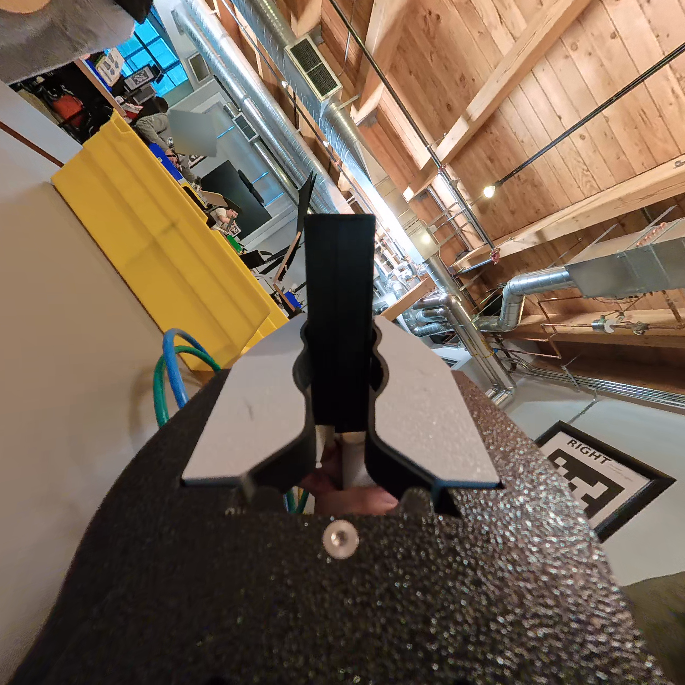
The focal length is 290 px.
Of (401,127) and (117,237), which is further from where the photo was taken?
(401,127)

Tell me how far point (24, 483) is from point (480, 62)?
3691mm

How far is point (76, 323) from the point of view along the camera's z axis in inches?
7.56

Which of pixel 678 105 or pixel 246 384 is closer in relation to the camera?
pixel 246 384

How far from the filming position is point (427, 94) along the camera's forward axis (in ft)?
10.220

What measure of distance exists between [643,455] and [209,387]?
11.650ft

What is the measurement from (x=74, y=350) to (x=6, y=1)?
0.858 ft

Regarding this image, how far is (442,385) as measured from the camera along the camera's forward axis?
0.087 m

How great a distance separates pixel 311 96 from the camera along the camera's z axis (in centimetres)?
339.7

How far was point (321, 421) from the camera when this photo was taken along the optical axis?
0.124 m

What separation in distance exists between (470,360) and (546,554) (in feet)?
15.039

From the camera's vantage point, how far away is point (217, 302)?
0.947 feet

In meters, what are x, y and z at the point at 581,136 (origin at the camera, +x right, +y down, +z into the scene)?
(1.875, -1.617, 2.260)

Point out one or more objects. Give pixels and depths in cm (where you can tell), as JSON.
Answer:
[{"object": "green ethernet cord", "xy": [160, 385]}, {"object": "yellow bin", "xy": [155, 244], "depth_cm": 29.7}, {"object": "pale counter", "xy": [55, 333], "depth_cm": 17.0}, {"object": "black switch", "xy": [338, 311], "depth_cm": 10.6}, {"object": "framed black-and-white marker card", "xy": [608, 478], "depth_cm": 63.2}, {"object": "blue ethernet cord", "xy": [174, 365]}]

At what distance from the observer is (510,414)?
370.1 centimetres

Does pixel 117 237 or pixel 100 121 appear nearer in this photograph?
pixel 117 237

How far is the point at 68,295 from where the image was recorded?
0.204m

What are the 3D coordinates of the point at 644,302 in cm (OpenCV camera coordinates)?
(282.0, -37.5, 268.3)
